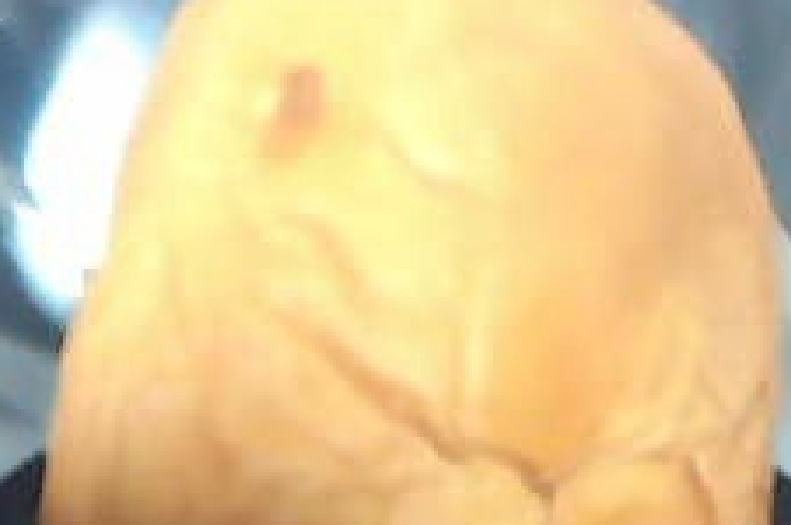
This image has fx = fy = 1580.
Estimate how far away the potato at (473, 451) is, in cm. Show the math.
Physical span ≈ 4.7 cm
Opposite edges: (54, 443), (768, 458)
Span in the image = sqrt((768 - 54)^2 + (458 - 443)^2) = 714 px
Distance from the camera = focal length * physical span / span in the image = 1580 * 4.7 / 714 = 10.4 cm
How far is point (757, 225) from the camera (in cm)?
11.0
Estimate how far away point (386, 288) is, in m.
0.10
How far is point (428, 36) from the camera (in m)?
0.10
